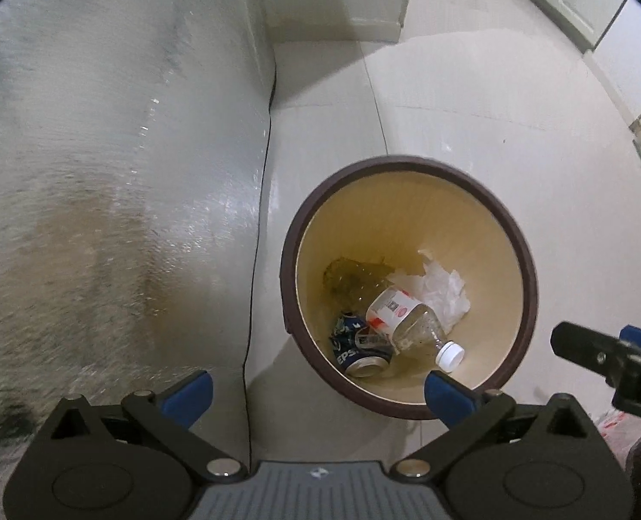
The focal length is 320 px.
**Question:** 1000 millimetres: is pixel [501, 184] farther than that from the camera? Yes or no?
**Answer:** no

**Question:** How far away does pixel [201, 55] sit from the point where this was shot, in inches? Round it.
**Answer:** ~10 inches

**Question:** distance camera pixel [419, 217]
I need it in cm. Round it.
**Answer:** ~37 centimetres

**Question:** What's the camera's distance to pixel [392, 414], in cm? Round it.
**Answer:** ~23 centimetres

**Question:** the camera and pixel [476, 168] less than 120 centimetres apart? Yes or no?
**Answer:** yes

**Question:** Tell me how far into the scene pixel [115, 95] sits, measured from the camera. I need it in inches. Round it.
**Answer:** ~5 inches

